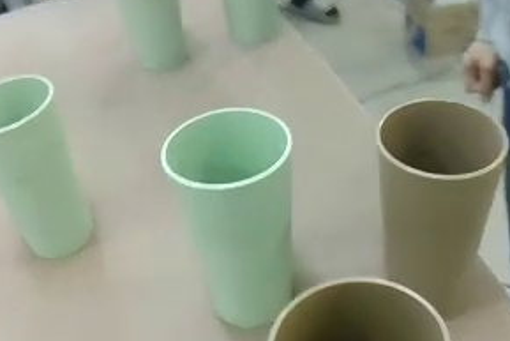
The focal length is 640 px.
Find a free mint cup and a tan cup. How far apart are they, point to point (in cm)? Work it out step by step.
Free mint cup: pixel (228, 158), depth ≈ 48.8 cm
Tan cup: pixel (443, 149), depth ≈ 46.2 cm
Difference across the image ≈ 16.3 cm
Depth difference = 48.8 − 46.2 = 2.6 cm
Total distance = √(difference across the image² + depth difference²) = √(16.3² + 2.6²) = 16.5 cm
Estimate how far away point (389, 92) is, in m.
2.119
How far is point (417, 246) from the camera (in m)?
0.424
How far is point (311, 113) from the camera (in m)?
0.665
